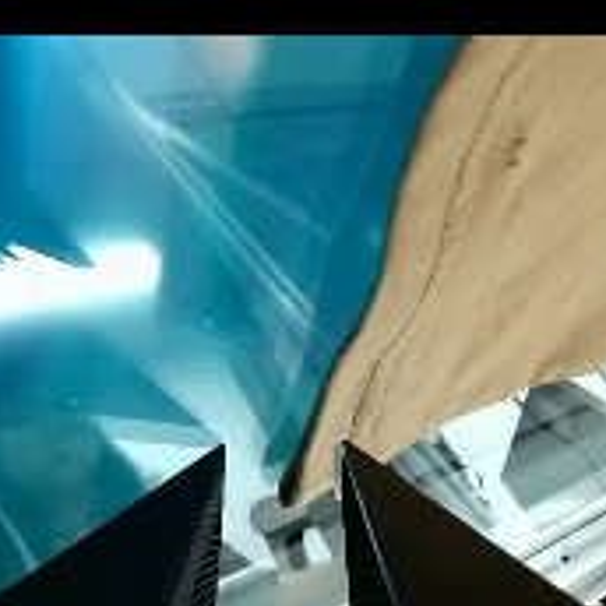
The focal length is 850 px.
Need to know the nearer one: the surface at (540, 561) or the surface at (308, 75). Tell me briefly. The surface at (308, 75), it seems.
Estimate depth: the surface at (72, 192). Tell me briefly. About 16.0cm.
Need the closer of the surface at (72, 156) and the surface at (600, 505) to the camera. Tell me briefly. Looks like the surface at (72, 156).
